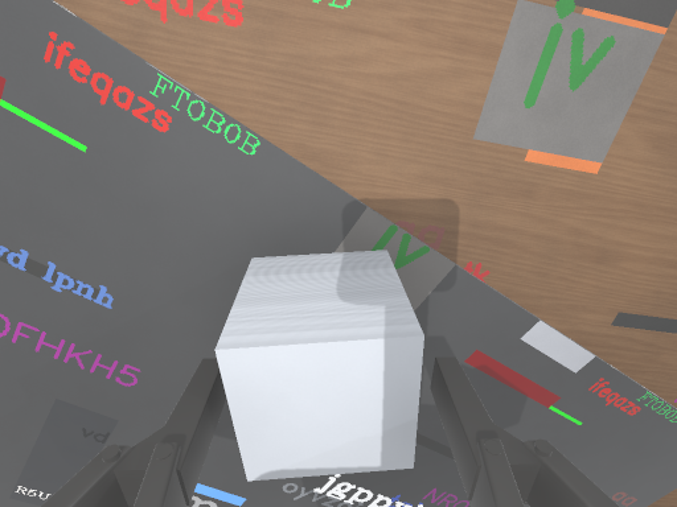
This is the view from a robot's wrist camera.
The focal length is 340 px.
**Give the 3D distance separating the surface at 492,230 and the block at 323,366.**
approximately 108 mm

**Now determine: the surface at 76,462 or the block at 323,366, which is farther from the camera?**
the surface at 76,462

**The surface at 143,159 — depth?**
approximately 140 mm

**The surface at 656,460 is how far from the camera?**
approximately 245 mm

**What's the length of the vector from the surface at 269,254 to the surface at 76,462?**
approximately 193 mm

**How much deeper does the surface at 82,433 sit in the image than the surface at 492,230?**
approximately 39 mm

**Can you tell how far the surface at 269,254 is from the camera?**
approximately 161 mm

